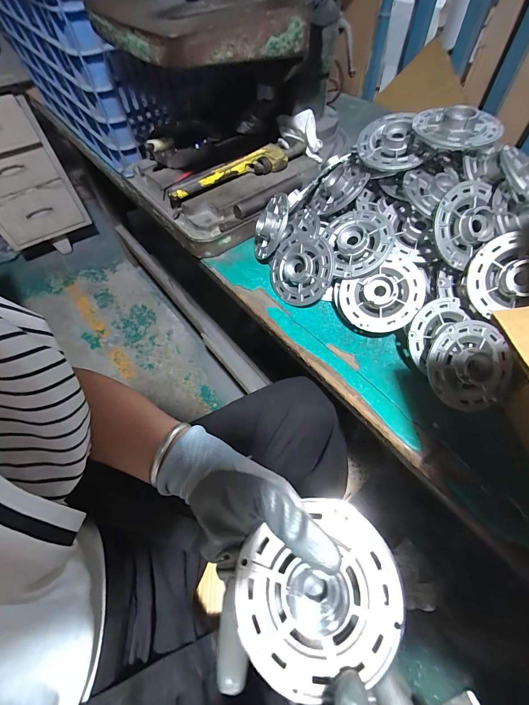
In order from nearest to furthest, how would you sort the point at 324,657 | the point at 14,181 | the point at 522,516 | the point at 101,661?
the point at 324,657, the point at 101,661, the point at 522,516, the point at 14,181

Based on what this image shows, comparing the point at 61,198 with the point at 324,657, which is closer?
the point at 324,657

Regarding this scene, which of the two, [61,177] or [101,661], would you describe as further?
[61,177]

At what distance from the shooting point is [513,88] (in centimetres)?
68.0

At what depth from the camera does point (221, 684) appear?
0.197 metres

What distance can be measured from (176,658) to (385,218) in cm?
57.9

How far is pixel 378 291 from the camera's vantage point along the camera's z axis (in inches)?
17.49

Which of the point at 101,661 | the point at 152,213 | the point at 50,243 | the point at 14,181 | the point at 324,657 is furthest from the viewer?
the point at 50,243

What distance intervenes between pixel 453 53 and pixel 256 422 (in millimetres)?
1001

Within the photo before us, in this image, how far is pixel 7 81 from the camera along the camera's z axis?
1.067m

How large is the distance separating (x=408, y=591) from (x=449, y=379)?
0.571 meters

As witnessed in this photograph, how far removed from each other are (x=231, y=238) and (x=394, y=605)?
540 mm

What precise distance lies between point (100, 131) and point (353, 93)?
0.705 m

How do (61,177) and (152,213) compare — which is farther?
(61,177)

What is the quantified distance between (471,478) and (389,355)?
17.4cm

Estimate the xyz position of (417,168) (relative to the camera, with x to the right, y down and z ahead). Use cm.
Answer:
(21.8, -26.1, 44.2)

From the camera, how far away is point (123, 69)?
698 mm

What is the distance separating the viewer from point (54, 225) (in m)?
1.450

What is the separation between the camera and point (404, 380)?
0.430 metres

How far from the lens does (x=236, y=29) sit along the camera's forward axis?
0.395m

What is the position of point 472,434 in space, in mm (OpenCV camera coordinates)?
(250, 98, 384)

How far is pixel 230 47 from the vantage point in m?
0.405

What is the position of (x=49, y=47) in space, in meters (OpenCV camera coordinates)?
(-0.430, -0.610, 0.629)
